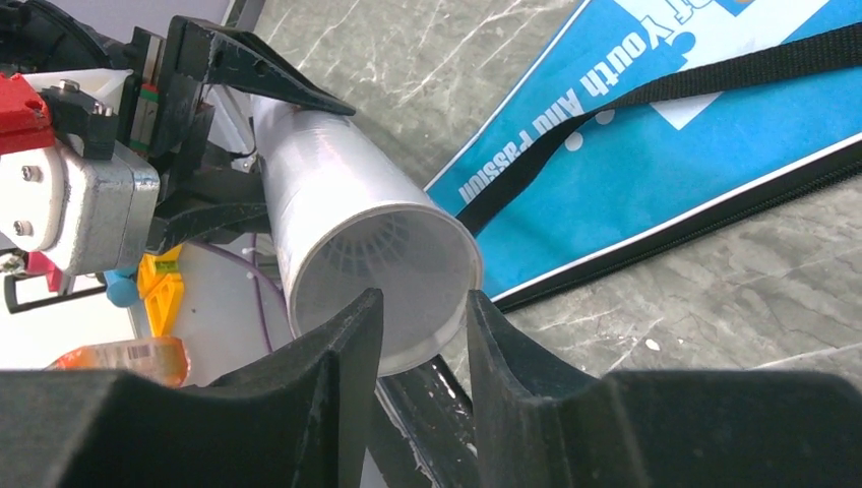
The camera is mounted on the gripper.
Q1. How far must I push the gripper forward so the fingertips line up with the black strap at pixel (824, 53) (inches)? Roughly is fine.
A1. 4 in

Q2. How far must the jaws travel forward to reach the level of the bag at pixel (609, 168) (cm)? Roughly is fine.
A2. 12 cm

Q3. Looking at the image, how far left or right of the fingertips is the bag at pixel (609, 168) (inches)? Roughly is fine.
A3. 4 in right

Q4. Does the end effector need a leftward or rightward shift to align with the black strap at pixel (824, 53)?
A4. right

